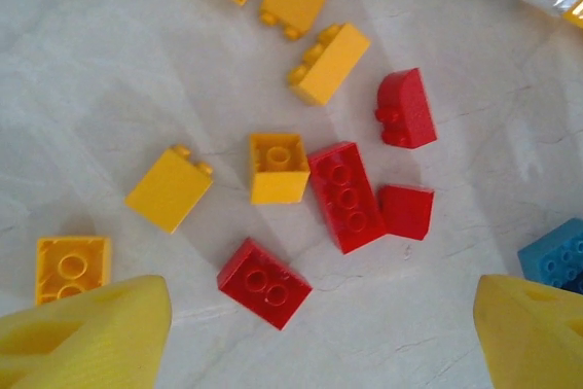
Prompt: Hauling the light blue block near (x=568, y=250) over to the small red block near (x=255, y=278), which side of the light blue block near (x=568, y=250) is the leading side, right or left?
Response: left

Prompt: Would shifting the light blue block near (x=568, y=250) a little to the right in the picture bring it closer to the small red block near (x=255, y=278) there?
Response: no

